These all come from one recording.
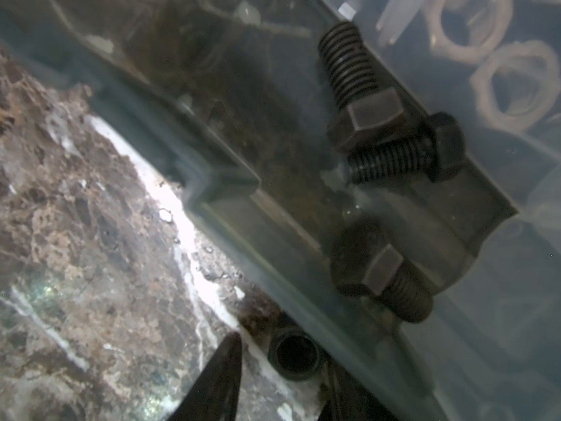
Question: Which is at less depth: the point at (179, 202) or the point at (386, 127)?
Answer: point at (386, 127)

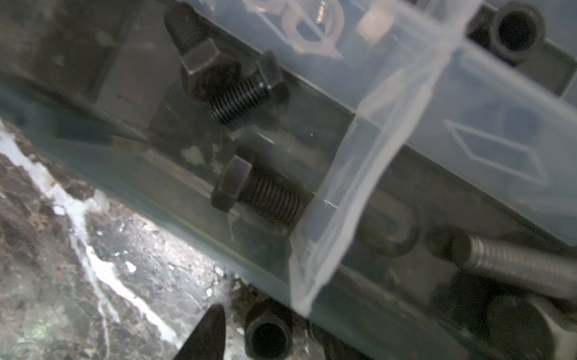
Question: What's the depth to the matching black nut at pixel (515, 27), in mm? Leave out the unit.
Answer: 98

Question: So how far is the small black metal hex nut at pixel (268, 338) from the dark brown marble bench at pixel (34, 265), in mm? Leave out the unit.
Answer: 115

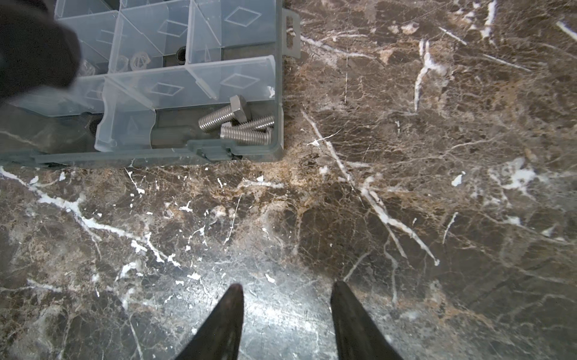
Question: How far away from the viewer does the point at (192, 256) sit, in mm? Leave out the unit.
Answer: 195

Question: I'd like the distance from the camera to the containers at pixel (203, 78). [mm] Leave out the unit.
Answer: 176

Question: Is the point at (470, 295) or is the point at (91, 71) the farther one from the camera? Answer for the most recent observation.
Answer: point at (91, 71)

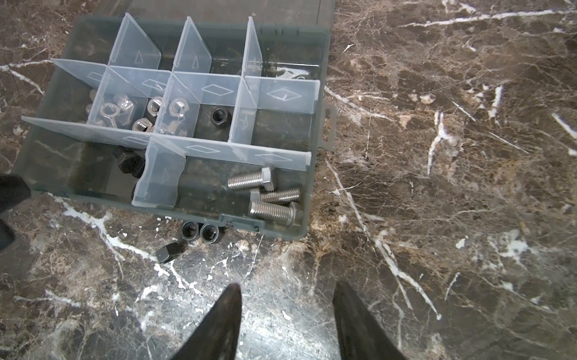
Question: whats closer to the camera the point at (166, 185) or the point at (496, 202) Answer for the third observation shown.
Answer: point at (496, 202)

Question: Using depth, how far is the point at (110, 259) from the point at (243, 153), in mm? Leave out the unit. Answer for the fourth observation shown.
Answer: 190

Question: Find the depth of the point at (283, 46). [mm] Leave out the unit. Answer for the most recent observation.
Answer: 227

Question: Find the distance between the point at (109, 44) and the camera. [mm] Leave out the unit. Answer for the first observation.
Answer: 89

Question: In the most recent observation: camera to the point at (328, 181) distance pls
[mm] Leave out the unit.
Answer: 220

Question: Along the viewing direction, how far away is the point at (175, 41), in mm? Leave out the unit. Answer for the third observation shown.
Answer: 219

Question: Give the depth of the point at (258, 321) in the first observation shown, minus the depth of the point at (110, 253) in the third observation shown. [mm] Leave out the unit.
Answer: -109

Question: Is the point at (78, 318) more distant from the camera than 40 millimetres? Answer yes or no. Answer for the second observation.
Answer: yes

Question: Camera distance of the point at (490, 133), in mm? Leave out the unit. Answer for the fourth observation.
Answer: 215

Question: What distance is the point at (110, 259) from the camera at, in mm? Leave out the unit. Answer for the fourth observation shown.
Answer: 224

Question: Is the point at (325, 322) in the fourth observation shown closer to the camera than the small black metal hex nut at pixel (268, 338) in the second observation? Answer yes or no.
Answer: no

